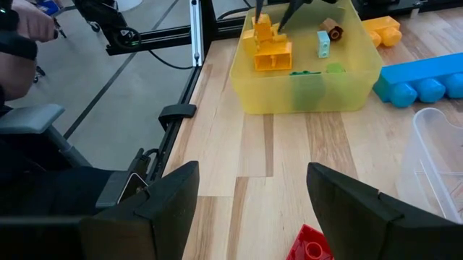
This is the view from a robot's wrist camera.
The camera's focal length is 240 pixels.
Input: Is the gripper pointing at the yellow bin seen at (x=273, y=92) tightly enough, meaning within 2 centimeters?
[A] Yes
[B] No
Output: B
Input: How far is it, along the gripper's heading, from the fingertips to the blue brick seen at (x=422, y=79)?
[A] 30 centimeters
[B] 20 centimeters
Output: B
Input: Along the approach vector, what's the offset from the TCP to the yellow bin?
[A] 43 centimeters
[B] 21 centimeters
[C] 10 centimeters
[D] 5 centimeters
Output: B
